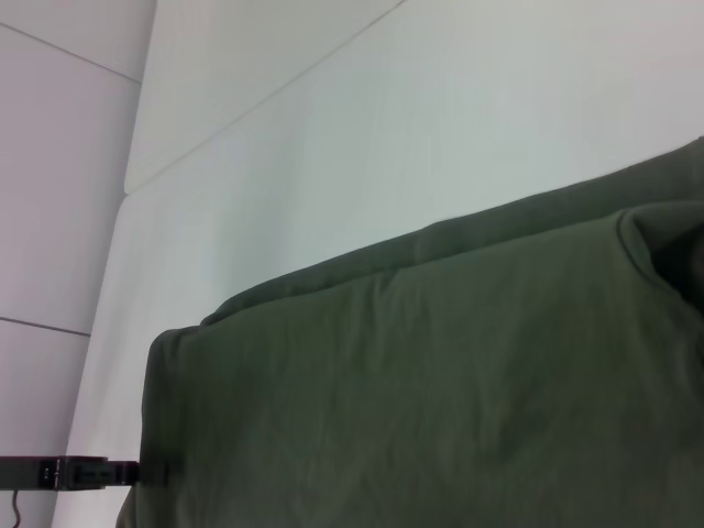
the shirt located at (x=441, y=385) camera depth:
359 mm.
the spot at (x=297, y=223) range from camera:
538 mm.
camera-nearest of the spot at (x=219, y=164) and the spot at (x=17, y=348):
The spot at (x=219, y=164).
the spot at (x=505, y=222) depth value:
348 mm.
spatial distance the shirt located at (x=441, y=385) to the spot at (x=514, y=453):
59 mm.
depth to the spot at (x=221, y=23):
800 mm.
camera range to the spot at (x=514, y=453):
312 mm.
